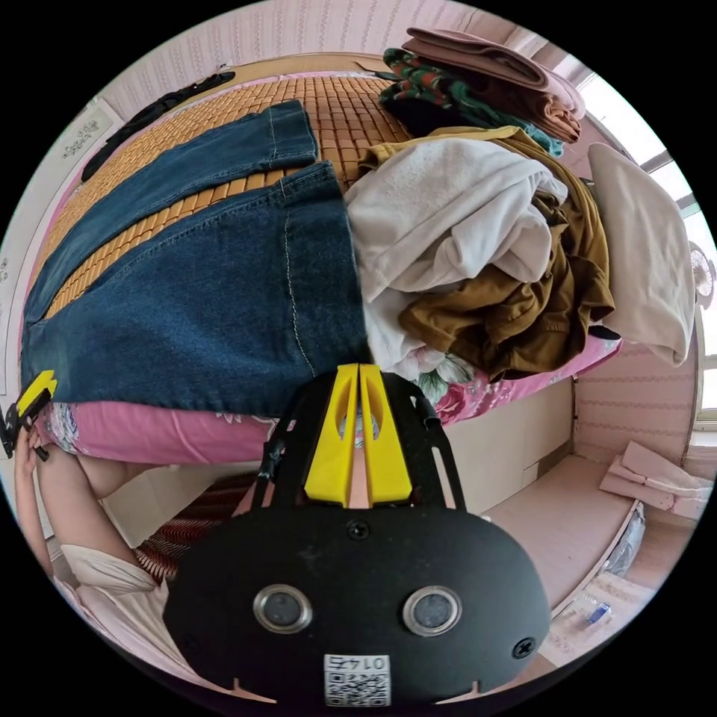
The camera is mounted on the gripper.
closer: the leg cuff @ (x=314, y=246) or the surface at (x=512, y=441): leg cuff @ (x=314, y=246)
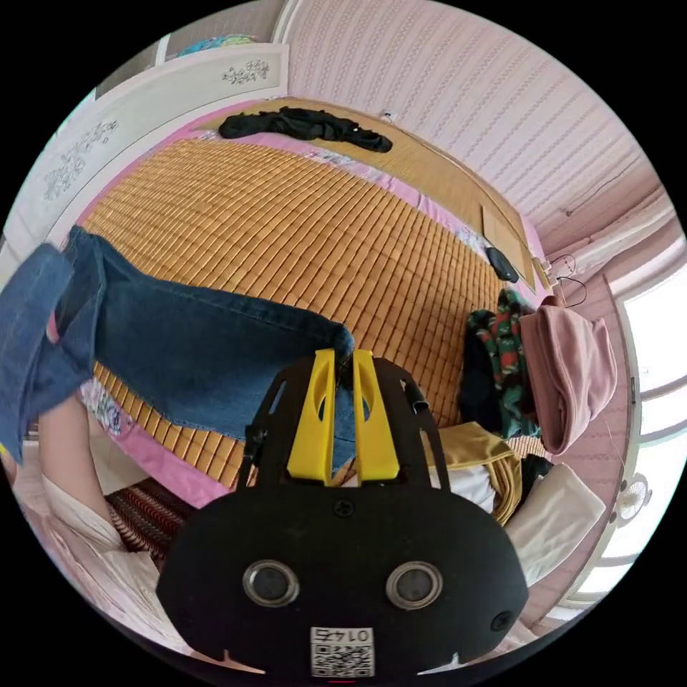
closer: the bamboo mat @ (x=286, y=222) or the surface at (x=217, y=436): surface at (x=217, y=436)
